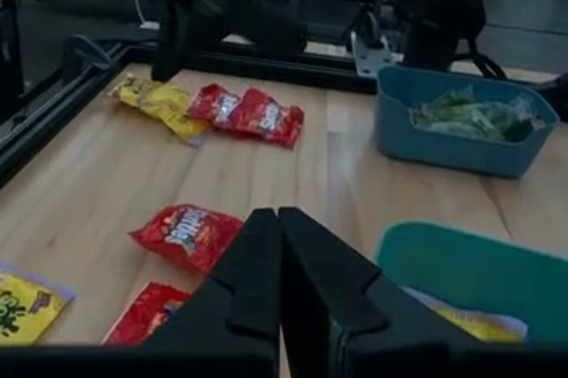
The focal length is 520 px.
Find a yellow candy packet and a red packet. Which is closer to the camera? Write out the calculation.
Yellow candy packet: at (155, 97), depth ≈ 50.0 cm
Red packet: at (190, 234), depth ≈ 33.4 cm
Depths: 33.4 < 50.0
Closer: red packet
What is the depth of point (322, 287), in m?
0.071
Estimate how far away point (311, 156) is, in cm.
47.8
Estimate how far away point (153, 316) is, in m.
0.287
